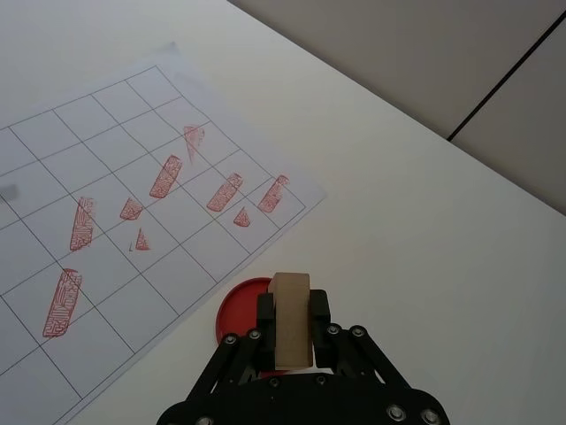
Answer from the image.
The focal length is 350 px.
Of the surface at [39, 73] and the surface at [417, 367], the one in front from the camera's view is the surface at [417, 367].
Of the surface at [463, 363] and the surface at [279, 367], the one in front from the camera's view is the surface at [279, 367].
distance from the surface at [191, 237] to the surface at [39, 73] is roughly 0.189 m
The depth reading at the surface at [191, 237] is 0.247 m.
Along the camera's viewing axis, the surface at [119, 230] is 0.237 m out.
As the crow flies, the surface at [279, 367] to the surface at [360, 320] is 0.108 m.
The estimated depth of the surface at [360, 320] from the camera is 0.248 m.
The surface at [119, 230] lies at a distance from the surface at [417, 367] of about 0.227 m.
